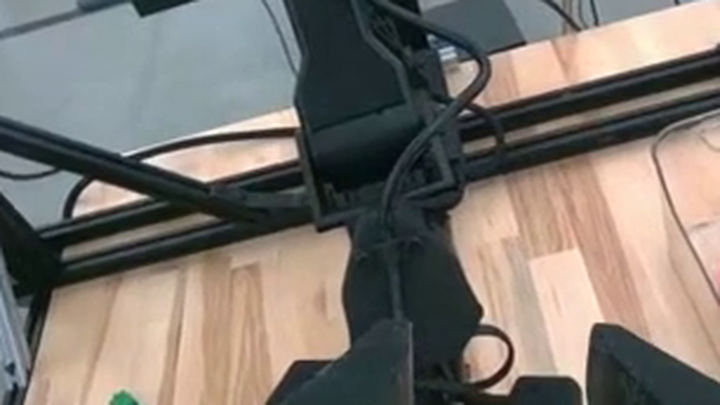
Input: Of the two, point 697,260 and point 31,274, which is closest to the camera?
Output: point 697,260
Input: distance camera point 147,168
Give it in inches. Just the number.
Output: 27.4
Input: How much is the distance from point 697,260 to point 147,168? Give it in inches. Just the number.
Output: 18.6
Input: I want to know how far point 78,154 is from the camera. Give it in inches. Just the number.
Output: 26.5
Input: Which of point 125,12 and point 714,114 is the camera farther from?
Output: point 125,12
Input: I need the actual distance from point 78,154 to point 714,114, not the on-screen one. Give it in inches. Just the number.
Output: 21.9
